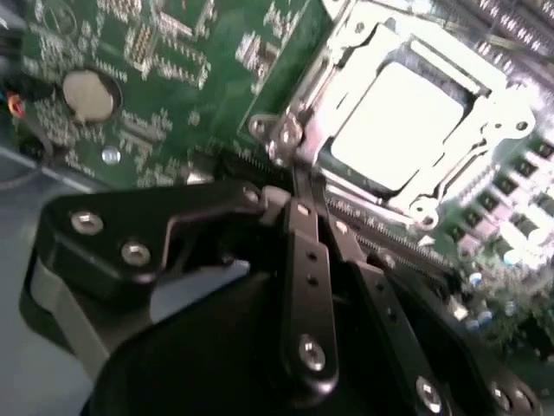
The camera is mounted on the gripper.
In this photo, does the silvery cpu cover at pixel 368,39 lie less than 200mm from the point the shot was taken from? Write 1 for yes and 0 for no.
1
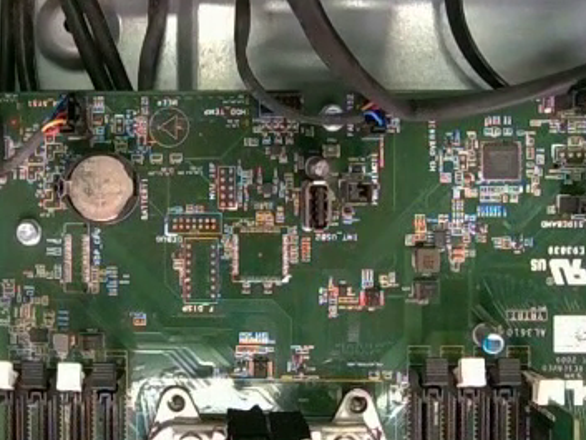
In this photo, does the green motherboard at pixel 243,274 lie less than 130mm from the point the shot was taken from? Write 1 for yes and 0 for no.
0
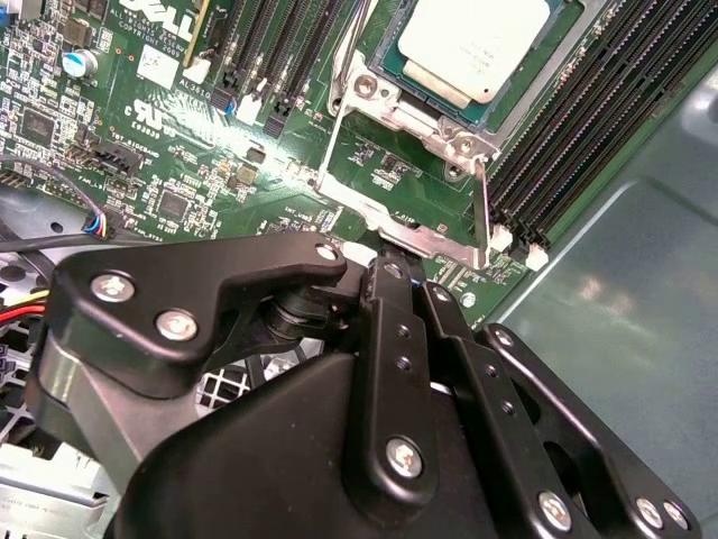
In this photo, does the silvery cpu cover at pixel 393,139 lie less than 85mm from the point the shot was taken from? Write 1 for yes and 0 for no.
0
